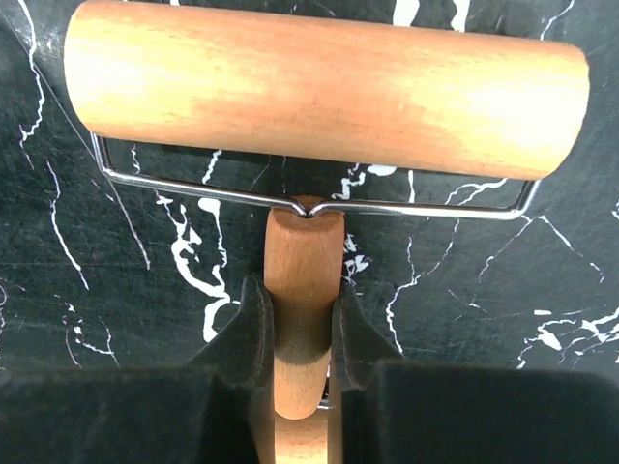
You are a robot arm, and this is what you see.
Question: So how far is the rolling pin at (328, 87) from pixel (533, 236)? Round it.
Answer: Roughly 0.09 metres

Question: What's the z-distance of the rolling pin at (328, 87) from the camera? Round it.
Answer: Roughly 0.09 metres

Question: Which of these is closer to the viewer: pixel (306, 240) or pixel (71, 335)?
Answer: Pixel (306, 240)

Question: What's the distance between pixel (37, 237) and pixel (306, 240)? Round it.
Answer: Roughly 0.10 metres

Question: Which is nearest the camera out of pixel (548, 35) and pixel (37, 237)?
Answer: Pixel (548, 35)

